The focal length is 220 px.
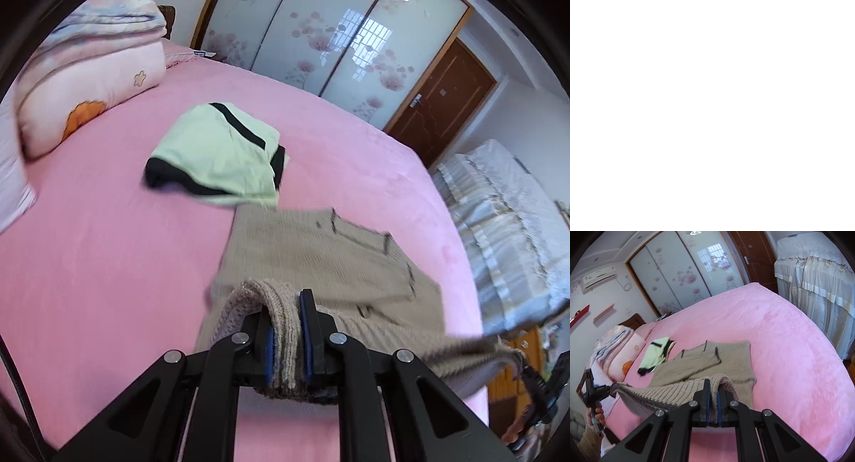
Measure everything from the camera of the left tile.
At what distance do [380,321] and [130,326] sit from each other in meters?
0.413

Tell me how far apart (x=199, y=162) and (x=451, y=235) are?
95.5 centimetres

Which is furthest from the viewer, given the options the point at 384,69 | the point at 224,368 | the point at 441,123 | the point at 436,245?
the point at 441,123

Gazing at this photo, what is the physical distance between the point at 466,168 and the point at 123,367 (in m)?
2.151

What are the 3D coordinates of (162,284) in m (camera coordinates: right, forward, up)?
(-0.170, 0.272, -0.062)

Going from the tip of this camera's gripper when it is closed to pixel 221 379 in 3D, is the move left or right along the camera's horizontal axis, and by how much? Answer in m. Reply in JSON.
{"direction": "left", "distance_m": 0.019}

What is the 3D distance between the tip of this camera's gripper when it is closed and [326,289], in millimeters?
247

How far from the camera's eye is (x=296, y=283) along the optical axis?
347 mm

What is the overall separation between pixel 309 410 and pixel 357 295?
223 millimetres

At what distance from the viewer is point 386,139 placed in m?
1.175

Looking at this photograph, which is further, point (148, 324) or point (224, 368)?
point (148, 324)

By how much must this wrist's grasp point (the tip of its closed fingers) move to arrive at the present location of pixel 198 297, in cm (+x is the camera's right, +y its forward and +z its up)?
(-11.9, 15.1, -4.3)

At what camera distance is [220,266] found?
0.317 metres

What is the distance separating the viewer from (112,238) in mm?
271

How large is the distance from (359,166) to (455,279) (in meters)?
0.526

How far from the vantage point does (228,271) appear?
1.032 feet

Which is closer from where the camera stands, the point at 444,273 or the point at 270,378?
the point at 270,378

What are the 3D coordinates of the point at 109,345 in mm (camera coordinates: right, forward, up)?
(-227, 193, -135)

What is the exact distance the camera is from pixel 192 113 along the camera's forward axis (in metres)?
0.452

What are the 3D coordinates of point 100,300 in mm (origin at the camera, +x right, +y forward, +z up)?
(-257, 218, -82)

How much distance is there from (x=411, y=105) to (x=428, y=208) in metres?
2.064

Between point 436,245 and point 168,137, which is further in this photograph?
point 436,245

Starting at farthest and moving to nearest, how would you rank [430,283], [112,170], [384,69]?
1. [384,69]
2. [430,283]
3. [112,170]

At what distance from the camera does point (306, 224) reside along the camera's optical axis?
43.5 cm

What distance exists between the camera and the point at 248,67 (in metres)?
1.535

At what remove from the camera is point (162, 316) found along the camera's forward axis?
250 mm

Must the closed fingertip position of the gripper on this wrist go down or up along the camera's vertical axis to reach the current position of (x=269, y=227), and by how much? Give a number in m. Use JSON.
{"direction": "up", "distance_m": 0.061}
